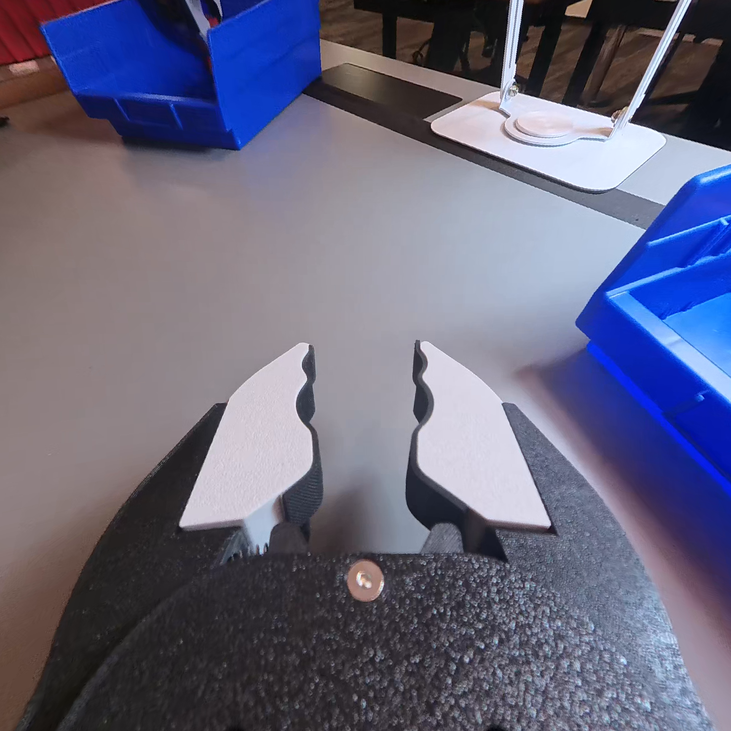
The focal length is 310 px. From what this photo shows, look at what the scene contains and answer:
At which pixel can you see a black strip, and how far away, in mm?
(375, 87), 469 mm

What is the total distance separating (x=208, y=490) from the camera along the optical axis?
6.8 cm

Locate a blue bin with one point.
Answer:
(158,87)

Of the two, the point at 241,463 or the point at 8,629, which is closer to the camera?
the point at 241,463

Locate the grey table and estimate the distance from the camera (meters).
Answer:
[237, 257], 0.269 meters

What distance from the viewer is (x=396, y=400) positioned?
190 mm

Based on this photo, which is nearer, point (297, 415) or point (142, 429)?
point (297, 415)

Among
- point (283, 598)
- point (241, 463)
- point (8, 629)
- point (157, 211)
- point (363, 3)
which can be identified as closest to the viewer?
point (283, 598)

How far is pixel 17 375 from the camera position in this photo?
21.1 centimetres

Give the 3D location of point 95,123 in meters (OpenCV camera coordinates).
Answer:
(-0.387, -0.347, 0.440)

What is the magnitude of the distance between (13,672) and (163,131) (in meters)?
0.489

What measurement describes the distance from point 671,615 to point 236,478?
0.189 meters

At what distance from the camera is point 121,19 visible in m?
0.387

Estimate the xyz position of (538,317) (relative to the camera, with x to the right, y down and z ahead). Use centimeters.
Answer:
(12.4, -3.4, 21.9)

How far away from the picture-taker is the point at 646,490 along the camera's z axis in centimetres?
15.7

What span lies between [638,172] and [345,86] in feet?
1.380

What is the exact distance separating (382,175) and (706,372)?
1.035 feet

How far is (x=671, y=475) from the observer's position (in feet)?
0.525

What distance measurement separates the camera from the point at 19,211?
1.059 feet

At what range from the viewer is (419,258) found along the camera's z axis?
258 mm
